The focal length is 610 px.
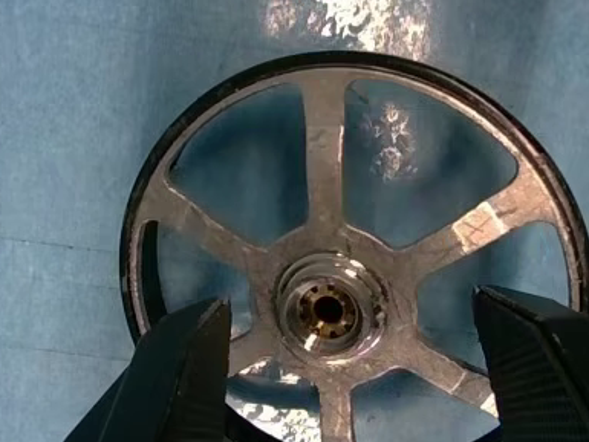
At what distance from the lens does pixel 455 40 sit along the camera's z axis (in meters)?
0.120

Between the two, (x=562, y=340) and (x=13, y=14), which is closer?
(x=562, y=340)

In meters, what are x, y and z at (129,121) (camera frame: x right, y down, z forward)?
(-0.034, -0.021, 0.125)

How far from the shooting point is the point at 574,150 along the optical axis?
0.123 m

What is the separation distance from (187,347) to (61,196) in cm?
6.4

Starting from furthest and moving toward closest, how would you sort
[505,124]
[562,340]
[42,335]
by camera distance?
1. [42,335]
2. [505,124]
3. [562,340]

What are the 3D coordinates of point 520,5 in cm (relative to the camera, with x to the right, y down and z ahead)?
(4.5, -4.3, 11.9)

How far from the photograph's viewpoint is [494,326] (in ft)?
0.305

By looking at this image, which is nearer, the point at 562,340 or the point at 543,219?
the point at 562,340

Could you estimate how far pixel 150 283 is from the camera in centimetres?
12.1

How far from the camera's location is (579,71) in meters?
0.121

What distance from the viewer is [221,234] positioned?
0.366 feet

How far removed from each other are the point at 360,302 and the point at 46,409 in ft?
0.268

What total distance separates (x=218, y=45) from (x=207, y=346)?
0.065 meters

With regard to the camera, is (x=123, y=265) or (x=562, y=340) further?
(x=123, y=265)

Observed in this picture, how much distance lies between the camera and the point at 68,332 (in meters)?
0.133

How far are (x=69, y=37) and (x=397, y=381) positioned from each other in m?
0.099

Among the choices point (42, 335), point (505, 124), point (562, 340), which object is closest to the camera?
point (562, 340)

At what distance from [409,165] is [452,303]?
0.029 meters

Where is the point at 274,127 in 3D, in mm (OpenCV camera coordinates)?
(-4, -19, 121)

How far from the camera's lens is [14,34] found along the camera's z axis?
125 millimetres

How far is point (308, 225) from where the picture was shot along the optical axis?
10.7 cm
